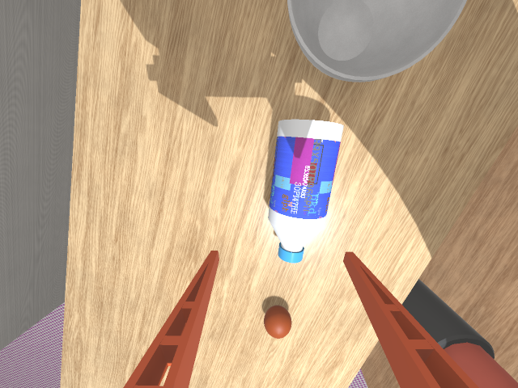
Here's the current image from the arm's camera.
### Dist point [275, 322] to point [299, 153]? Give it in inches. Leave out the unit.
8.9

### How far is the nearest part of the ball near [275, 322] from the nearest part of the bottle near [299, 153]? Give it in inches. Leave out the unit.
3.8

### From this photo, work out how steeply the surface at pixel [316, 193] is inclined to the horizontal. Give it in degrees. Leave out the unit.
19

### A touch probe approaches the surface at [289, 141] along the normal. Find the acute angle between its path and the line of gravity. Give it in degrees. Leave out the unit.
41

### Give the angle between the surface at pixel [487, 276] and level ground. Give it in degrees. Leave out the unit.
90

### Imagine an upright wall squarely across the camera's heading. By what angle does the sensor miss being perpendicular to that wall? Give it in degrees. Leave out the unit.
15

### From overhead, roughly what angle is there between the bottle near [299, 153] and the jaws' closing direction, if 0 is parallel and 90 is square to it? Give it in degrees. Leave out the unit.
85

